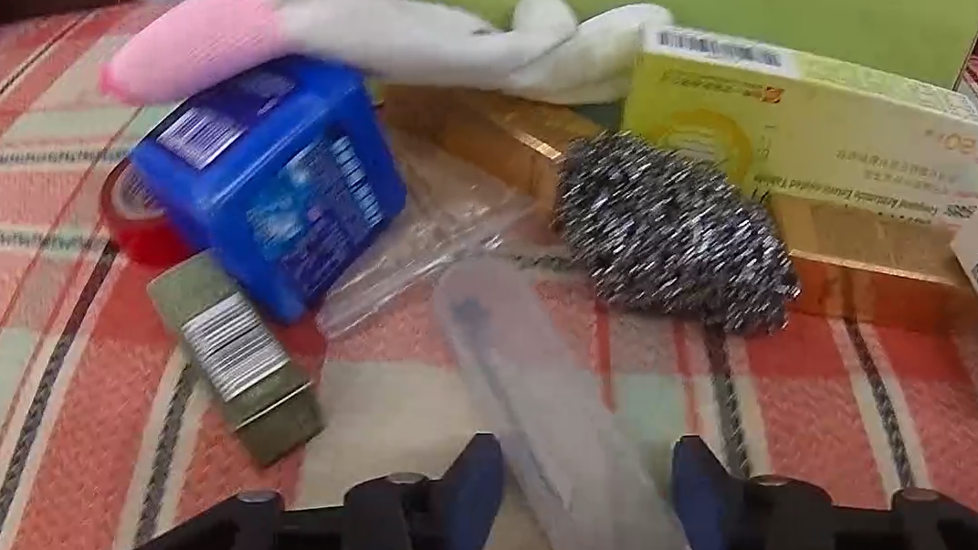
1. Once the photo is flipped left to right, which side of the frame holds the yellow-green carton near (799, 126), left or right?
Left.
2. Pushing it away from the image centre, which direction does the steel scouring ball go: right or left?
Right.
